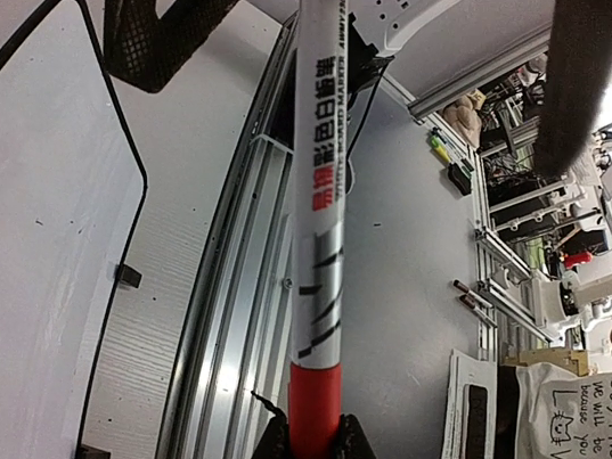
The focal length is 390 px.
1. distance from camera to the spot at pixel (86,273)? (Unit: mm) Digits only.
246
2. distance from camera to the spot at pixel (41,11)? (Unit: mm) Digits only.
139
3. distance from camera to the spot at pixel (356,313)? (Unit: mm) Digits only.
482
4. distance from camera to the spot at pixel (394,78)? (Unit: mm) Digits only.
714
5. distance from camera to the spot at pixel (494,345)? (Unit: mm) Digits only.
689
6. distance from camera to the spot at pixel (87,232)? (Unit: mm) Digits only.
239
